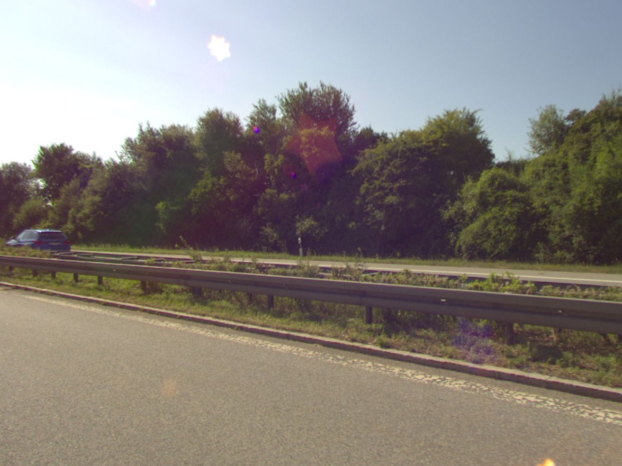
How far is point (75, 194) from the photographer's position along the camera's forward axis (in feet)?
182

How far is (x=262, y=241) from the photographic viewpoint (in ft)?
108

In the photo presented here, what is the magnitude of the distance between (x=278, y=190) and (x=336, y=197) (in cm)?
526

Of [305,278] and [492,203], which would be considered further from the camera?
[492,203]

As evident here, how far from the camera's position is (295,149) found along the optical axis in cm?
3269

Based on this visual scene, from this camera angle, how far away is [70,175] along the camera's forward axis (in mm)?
60843

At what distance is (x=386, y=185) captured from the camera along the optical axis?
88.4 ft

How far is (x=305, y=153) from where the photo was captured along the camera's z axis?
103ft

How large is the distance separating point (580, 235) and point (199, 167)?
29.1 m

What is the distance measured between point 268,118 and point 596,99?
2022 cm

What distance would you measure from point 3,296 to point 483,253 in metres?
17.5

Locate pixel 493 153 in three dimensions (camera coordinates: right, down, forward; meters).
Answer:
(10.00, -4.25, 28.50)

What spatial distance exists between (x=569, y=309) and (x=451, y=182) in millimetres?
23268

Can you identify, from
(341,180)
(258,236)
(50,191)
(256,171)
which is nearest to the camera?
(341,180)

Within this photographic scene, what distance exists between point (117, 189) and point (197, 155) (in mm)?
10819

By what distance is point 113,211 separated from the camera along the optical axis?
45469 millimetres

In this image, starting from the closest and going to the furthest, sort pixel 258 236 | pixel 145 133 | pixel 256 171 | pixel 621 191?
pixel 621 191
pixel 258 236
pixel 256 171
pixel 145 133

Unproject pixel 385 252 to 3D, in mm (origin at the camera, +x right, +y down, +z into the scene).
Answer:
(3804, 936, 26686)

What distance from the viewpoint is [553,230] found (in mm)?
19782

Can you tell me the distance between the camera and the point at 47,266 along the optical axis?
45.1 feet

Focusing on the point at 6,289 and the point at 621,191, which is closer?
the point at 6,289

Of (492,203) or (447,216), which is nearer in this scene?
(492,203)

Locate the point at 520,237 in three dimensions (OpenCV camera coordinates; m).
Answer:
(8.55, 0.16, 21.22)
